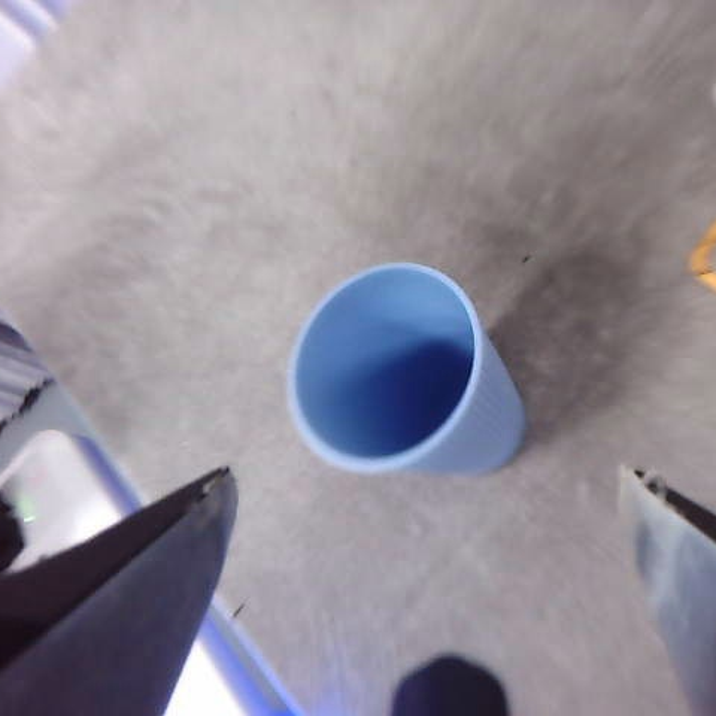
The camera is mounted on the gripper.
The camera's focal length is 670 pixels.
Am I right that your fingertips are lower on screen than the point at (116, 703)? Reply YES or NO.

NO.

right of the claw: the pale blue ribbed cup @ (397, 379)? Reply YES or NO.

NO

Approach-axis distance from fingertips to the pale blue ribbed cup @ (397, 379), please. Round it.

Estimated 19 centimetres.

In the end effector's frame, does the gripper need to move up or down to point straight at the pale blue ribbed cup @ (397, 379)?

It's down in the gripper's frame.

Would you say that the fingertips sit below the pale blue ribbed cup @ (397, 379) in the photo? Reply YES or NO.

YES.

